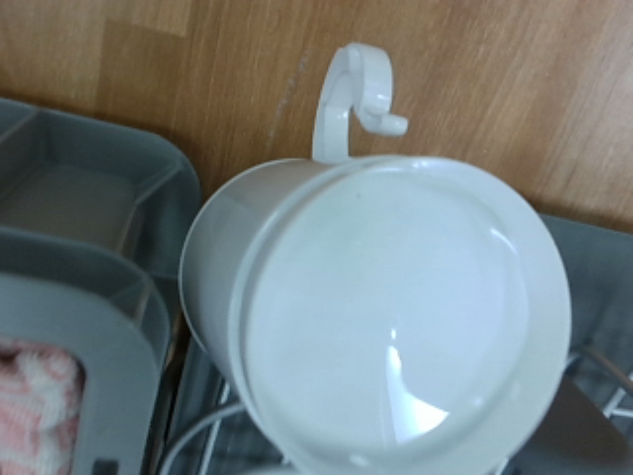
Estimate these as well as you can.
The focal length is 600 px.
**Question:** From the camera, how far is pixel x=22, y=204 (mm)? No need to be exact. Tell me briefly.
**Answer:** 180mm from the camera.

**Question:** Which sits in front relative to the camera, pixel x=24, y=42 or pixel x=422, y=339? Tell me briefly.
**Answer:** Pixel x=422, y=339 is closer to the camera.

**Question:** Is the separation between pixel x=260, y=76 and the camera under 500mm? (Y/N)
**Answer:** Y

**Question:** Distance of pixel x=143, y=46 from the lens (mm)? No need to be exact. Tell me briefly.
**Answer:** 215mm or so.

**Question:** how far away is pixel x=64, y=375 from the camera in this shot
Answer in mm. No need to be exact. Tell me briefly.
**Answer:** Pixel x=64, y=375 sits about 131mm away.

